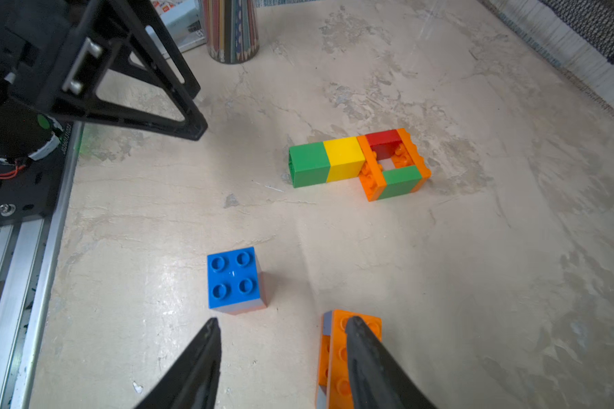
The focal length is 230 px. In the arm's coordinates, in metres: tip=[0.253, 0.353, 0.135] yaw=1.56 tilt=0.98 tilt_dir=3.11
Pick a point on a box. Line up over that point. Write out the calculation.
Box: pixel (179, 21)
Going straight down, the gripper lands at: (279, 338)
Gap right in the picture ~ -0.159 m
Gap up in the picture ~ 0.388 m
Picture right, in the arm's axes = (cos(yaw), sin(yaw)) = (cos(1.56), sin(1.56)) = (0.011, 1.000)
Picture up, in the arm's axes = (-sin(yaw), cos(yaw)) = (-1.000, 0.011)
Move = gap right * picture right + gap up * picture up = -0.159 * (0.011, 1.000) + 0.388 * (-1.000, 0.011) = (-0.390, -0.155) m
Target = tip + move = (0.253, 0.353) + (-0.390, -0.155) = (-0.137, 0.198) m
Distance to move = sqrt((-0.390)**2 + (-0.155)**2) = 0.420 m
Lined up before the move (within 0.02 m)? 0.420 >= 0.02, so no
